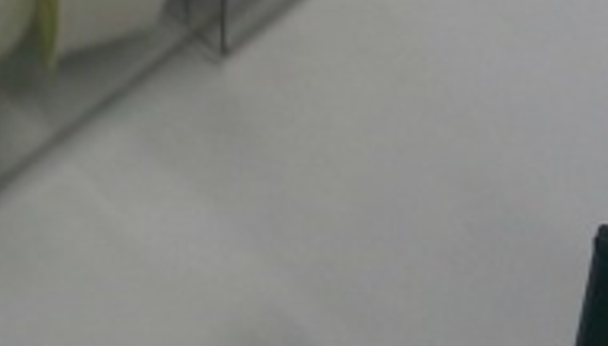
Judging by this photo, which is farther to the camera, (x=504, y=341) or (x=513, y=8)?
(x=513, y=8)

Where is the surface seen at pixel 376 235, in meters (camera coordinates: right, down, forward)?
(0.016, 0.015, 0.165)

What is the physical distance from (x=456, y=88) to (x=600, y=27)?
0.157 ft

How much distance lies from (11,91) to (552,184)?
0.451 ft

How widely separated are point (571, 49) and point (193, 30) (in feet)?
0.334

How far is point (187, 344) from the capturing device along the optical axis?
5.74 inches

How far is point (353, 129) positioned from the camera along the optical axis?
18.0 cm

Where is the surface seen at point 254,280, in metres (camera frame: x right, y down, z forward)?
(-0.011, 0.024, 0.155)

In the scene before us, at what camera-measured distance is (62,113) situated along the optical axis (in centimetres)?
17.2

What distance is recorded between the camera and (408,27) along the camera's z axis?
0.654 ft

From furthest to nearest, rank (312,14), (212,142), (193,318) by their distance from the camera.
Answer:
(312,14) > (212,142) > (193,318)

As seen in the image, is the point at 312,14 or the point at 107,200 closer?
the point at 107,200

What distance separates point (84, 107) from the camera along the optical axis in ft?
0.572

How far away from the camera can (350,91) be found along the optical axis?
186 mm

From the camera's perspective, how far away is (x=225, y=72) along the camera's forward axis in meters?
0.185

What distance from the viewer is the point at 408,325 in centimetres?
15.5

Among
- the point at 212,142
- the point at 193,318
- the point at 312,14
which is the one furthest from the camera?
the point at 312,14

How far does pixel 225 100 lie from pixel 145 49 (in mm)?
27

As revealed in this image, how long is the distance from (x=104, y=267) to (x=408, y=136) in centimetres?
8.2

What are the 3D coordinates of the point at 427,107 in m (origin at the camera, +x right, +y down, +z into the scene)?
(0.031, -0.017, 0.186)

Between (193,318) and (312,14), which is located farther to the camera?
(312,14)

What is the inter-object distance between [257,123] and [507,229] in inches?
2.54

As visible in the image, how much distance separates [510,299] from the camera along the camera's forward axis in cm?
16.1
